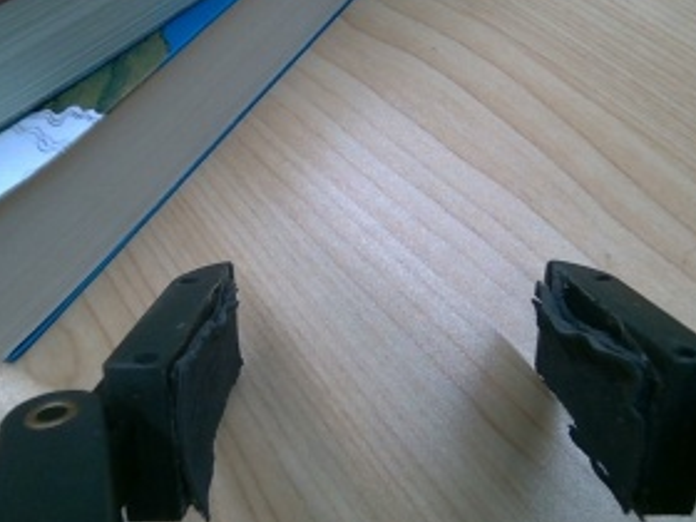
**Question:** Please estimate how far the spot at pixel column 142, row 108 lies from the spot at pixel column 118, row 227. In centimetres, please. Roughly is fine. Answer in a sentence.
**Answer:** As the crow flies, the spot at pixel column 142, row 108 to the spot at pixel column 118, row 227 is 3cm.

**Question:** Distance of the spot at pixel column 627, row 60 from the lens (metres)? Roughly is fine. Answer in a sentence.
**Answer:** Measured from the camera, the spot at pixel column 627, row 60 is 0.16m away.

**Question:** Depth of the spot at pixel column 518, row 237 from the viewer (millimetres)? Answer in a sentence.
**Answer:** Relative to the camera, the spot at pixel column 518, row 237 sits at a depth of 125mm.

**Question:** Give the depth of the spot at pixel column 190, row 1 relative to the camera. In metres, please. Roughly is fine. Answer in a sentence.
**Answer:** The range from the camera to the spot at pixel column 190, row 1 is 0.11m.

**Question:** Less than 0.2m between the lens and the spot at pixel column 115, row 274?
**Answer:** yes

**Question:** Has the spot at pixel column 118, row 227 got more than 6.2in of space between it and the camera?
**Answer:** no

